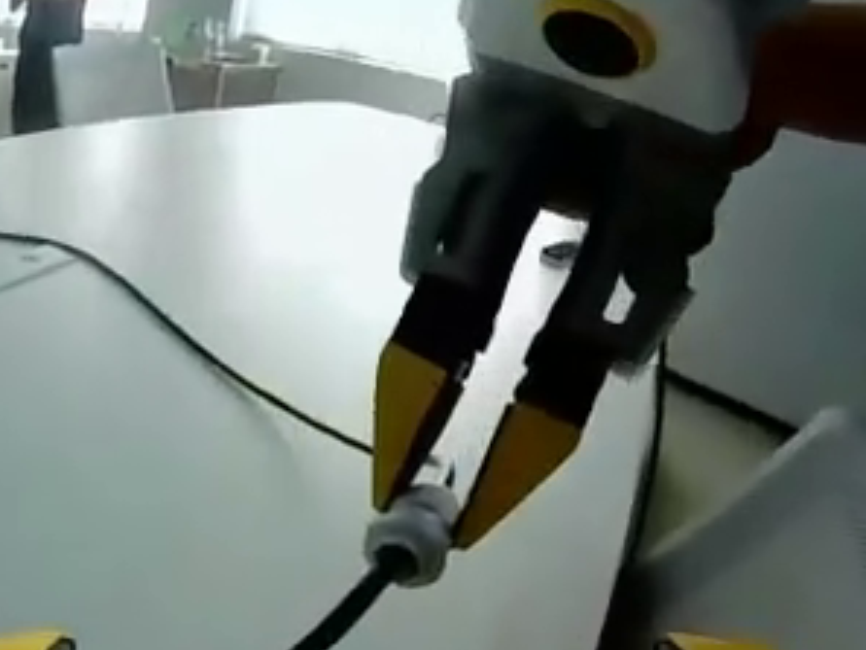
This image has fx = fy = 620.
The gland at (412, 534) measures 0.9 inches across.
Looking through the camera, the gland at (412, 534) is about 6.2 inches away.
